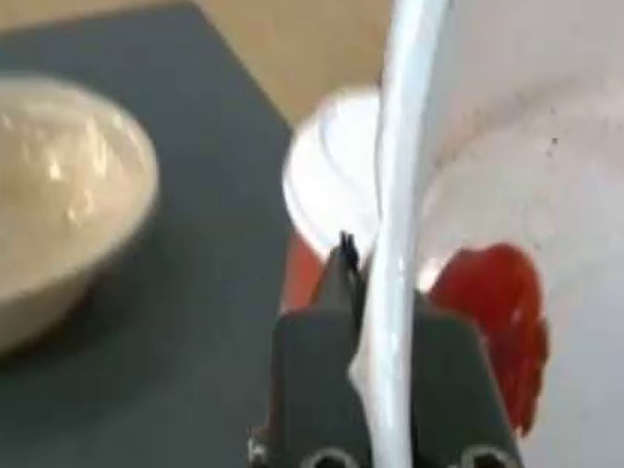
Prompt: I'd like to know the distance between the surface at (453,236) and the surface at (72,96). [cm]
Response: 37.1

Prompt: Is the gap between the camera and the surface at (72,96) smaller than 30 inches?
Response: Yes

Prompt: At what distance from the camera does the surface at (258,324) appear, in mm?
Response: 491

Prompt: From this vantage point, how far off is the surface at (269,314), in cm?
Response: 49.9

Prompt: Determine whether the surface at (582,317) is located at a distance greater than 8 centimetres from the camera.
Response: Yes

